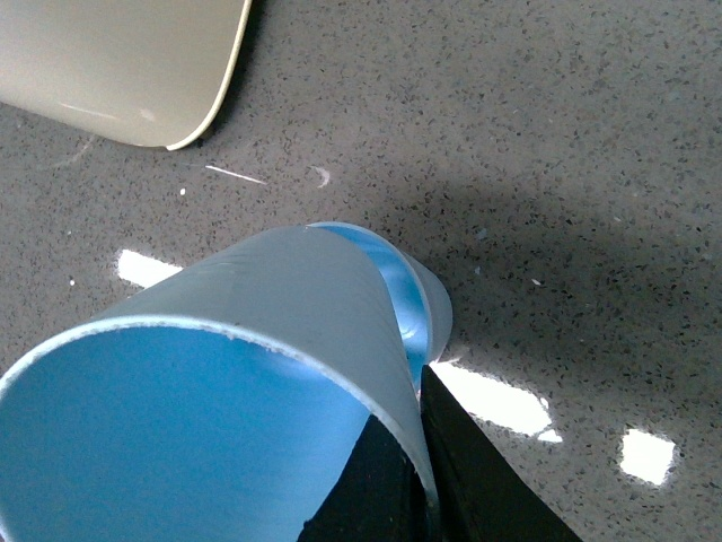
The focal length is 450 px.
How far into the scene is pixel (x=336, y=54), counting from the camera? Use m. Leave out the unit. 0.244
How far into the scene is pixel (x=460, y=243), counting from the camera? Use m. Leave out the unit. 0.215
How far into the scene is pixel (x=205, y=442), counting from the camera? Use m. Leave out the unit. 0.121
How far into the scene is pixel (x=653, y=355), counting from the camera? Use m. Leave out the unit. 0.184
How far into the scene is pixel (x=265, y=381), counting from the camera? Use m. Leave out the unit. 0.154
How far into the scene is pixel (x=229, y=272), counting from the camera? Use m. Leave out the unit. 0.084
